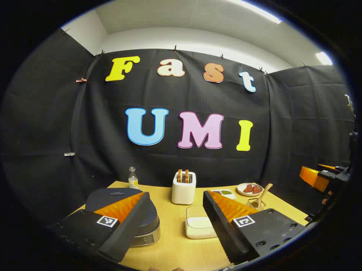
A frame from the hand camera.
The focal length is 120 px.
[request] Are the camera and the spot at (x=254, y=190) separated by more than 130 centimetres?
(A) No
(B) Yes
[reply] A
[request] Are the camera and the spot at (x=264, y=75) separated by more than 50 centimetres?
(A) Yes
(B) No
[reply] A
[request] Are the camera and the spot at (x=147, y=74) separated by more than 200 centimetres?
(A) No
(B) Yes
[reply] A
